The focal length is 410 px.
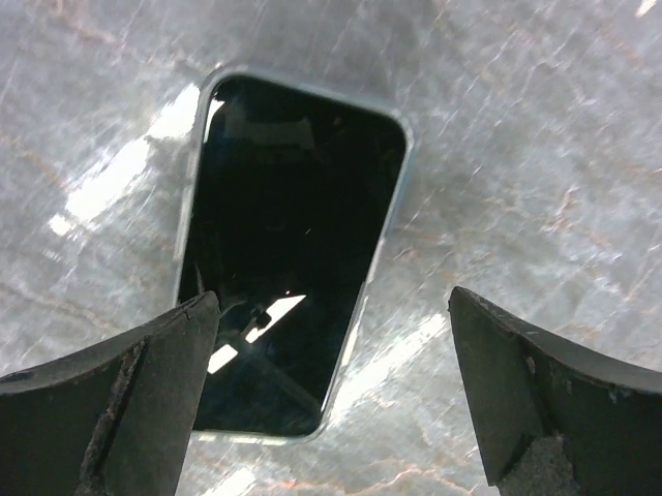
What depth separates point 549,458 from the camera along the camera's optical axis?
0.080 m

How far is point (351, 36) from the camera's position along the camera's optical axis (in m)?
0.139

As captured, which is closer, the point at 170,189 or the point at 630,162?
the point at 170,189

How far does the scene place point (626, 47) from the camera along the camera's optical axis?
160 mm

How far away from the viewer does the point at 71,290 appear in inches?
5.92

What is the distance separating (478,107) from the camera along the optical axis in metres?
0.157

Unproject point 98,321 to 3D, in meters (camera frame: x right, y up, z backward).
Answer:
(-0.093, -0.028, -0.157)

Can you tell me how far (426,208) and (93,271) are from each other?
131mm

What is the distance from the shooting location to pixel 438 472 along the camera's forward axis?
226 millimetres

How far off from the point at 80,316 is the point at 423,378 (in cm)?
15.3

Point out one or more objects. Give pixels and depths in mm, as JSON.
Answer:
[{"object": "phone", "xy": [294, 248], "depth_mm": 157}, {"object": "tabletop", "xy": [538, 155], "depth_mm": 169}]

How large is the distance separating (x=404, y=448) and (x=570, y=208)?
14.6cm

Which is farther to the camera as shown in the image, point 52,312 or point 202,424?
point 202,424

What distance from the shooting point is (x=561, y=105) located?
0.536 feet

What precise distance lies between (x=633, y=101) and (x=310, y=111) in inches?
5.43

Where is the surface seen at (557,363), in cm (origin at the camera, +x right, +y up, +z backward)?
(4.4, -2.3, -8.0)

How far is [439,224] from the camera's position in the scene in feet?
0.562

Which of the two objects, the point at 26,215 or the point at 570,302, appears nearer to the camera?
the point at 26,215
